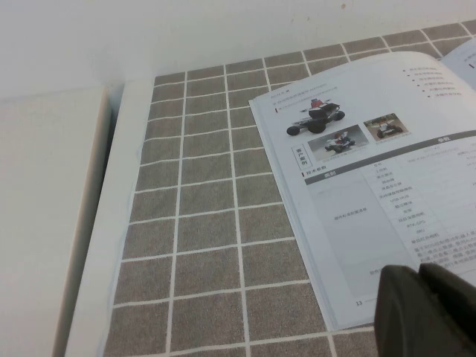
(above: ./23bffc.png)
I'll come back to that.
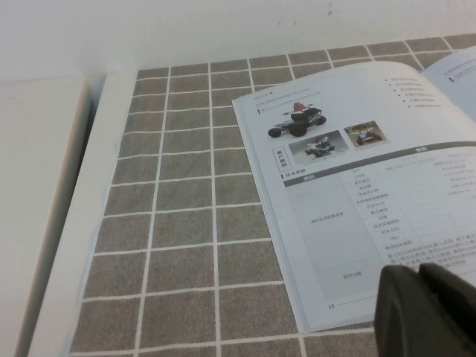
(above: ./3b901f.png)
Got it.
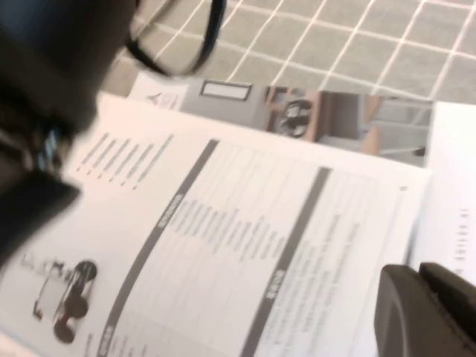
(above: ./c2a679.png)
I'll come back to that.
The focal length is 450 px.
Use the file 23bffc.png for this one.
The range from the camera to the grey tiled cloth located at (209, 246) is 35.0 centimeters.
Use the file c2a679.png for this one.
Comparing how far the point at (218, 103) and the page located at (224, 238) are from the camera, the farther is the point at (218, 103).
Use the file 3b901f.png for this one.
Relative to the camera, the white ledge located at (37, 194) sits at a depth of 39.5 centimeters.
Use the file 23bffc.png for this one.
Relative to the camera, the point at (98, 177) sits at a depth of 44.9 centimeters.
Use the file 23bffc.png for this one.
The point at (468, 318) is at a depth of 8.6 centimeters.
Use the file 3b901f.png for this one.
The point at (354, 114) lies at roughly 43.9 centimeters from the camera.
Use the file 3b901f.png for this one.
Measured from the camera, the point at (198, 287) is 31.6 centimeters away.
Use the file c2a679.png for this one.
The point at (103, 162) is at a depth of 38.1 centimeters.
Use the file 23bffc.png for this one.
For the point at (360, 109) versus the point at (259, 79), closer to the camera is the point at (360, 109).
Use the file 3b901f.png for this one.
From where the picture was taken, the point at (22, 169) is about 42.2 centimeters away.
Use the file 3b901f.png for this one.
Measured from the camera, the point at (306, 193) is 37.0 centimeters away.
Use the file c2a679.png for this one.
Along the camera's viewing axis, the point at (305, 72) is 44.2 centimeters out.
